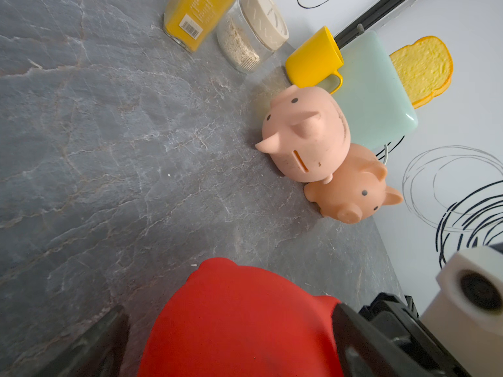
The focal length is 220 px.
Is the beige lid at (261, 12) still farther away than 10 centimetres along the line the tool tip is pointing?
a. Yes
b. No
a. Yes
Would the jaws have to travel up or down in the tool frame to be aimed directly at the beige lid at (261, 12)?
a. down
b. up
b. up
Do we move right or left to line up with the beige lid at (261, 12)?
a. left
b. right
b. right
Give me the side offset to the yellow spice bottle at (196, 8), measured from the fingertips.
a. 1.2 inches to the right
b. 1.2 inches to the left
b. 1.2 inches to the left
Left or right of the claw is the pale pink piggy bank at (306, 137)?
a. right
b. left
a. right
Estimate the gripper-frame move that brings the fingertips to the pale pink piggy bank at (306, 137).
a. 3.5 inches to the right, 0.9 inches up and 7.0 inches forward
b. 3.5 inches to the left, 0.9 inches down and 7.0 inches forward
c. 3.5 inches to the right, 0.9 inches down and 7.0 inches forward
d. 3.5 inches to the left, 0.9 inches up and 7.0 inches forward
a. 3.5 inches to the right, 0.9 inches up and 7.0 inches forward
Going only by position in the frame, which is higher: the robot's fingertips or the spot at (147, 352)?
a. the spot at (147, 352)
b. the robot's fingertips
b. the robot's fingertips
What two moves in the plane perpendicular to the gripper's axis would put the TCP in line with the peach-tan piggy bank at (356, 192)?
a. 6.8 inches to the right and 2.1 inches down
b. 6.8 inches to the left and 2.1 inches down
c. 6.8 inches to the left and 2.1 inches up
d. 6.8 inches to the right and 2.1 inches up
a. 6.8 inches to the right and 2.1 inches down
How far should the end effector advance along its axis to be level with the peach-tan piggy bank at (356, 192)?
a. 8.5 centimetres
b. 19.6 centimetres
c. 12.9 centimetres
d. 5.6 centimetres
b. 19.6 centimetres
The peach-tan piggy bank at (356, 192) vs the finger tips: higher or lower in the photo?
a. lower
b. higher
b. higher
